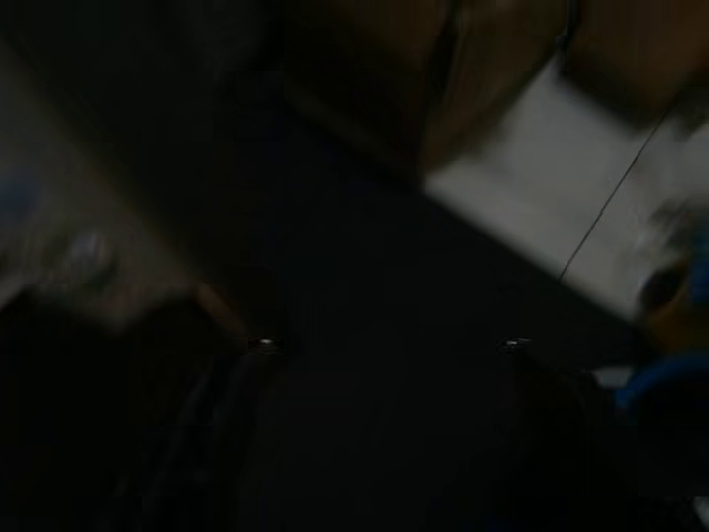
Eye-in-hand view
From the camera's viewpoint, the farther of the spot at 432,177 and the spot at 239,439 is the spot at 432,177.
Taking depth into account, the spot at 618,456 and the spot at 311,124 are 91.0 cm apart.
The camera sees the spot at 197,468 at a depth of 7.2 cm.
